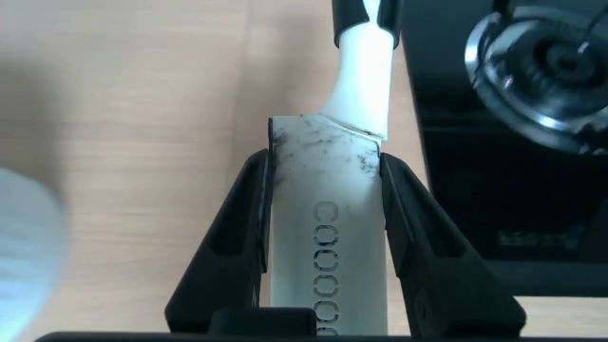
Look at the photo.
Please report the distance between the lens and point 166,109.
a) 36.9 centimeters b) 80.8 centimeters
a
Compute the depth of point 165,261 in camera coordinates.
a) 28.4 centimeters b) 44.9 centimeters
a
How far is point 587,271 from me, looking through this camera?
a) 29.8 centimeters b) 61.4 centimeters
a
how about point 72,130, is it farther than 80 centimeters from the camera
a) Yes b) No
b
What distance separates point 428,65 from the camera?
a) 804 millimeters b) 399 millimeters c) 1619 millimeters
b
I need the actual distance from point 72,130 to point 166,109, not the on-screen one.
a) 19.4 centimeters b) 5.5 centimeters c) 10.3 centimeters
c
